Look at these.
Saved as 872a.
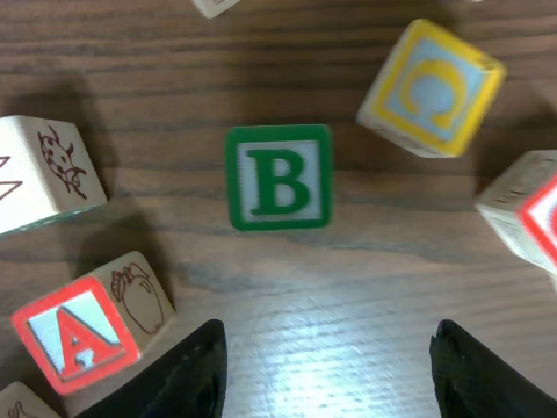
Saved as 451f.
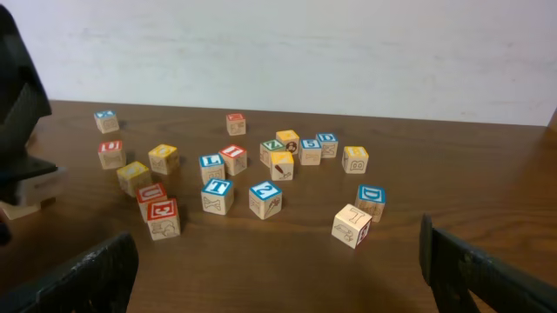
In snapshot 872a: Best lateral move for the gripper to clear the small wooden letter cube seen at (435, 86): left.
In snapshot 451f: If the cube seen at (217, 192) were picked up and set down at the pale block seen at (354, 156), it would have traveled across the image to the right.
